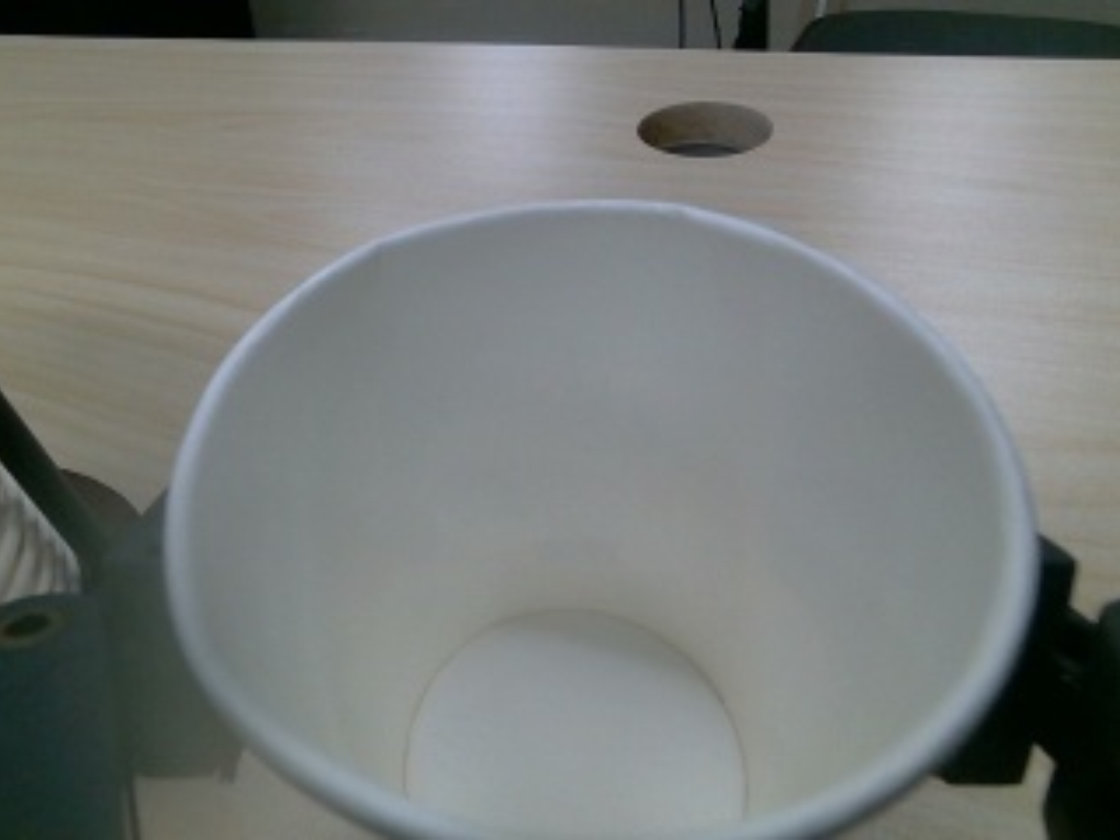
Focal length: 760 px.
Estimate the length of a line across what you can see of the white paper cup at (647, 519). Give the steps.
Actual span ~ 6.4 cm
Edge pixels: (169, 519), (1030, 519)
Span in the image = 1030 - 169 = 861 px
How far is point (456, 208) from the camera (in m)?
0.26
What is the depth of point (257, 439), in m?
0.07
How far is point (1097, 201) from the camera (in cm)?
22.7
